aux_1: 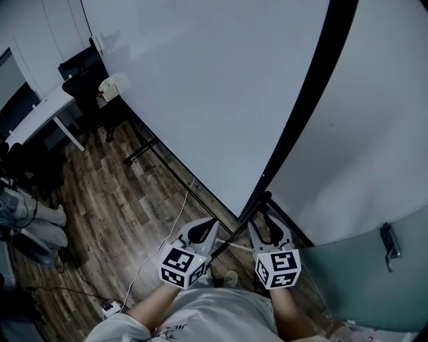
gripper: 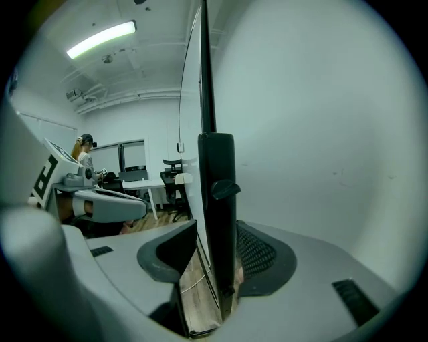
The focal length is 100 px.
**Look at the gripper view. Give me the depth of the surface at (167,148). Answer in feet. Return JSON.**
{"value_ft": 7.9}

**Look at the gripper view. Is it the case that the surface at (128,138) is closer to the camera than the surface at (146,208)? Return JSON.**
{"value": false}

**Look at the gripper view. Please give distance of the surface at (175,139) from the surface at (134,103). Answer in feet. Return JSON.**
{"value_ft": 5.4}

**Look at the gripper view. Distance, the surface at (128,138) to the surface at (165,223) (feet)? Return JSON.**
{"value_ft": 7.7}

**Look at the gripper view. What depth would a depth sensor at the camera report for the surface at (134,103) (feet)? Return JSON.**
{"value_ft": 6.6}

